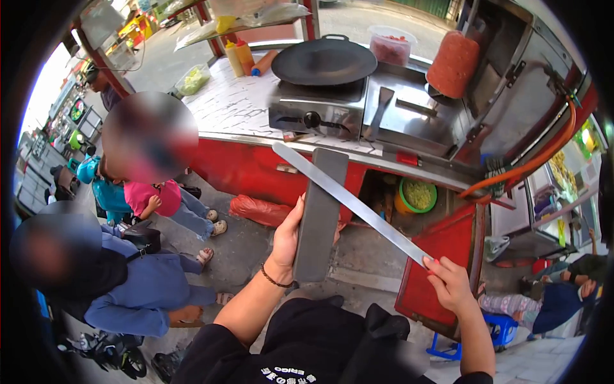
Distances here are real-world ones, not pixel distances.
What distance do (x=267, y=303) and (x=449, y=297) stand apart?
0.340 m

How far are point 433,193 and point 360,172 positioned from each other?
0.647 m

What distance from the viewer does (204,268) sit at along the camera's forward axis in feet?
4.733

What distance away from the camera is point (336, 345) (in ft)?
0.885

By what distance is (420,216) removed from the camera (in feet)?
3.657

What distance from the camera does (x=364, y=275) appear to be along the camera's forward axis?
1.256 metres

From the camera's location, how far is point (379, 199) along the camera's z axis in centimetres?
119.1

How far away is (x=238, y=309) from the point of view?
303 millimetres

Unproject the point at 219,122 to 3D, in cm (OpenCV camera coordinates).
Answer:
(-36.1, -29.2, 64.8)

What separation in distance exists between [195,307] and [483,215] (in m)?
1.243

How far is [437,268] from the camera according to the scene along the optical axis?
296 millimetres

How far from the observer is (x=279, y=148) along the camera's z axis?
0.835 ft

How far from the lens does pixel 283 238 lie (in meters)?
0.288

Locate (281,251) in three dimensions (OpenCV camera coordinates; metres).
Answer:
(-0.050, 0.079, 0.287)

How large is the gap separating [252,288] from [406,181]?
0.994 m

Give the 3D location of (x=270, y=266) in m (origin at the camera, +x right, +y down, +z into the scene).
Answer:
(-0.073, 0.110, 0.306)

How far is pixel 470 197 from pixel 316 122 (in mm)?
613

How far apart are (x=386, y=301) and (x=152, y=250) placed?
1.627 meters
